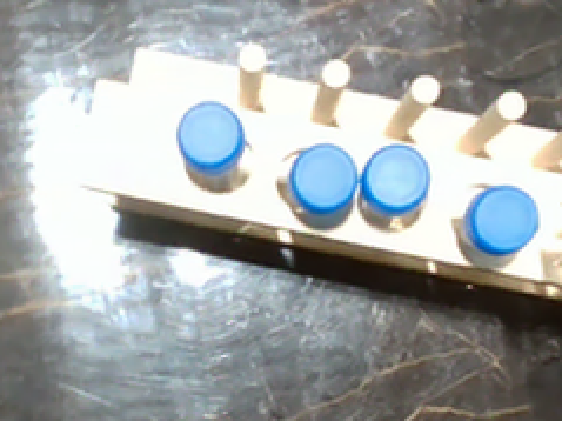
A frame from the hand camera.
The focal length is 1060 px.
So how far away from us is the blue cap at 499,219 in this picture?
0.31 meters.
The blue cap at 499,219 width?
0.02 meters.
